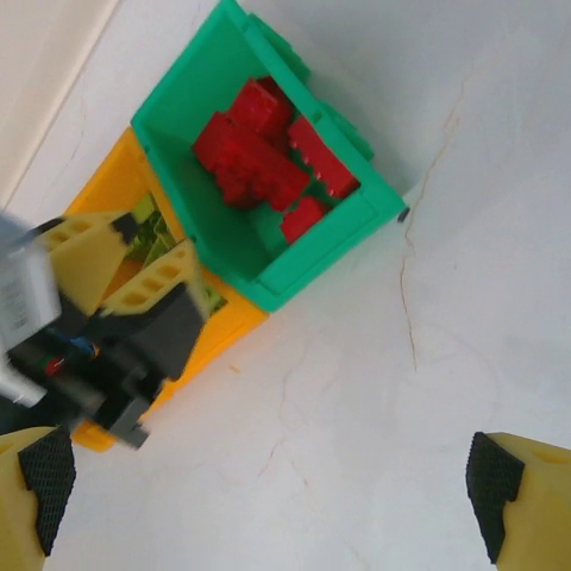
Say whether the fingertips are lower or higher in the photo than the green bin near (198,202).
lower
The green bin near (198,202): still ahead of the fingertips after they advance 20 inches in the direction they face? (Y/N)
N
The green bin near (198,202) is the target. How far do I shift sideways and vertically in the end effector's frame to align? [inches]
2.1 to the left, 1.1 down
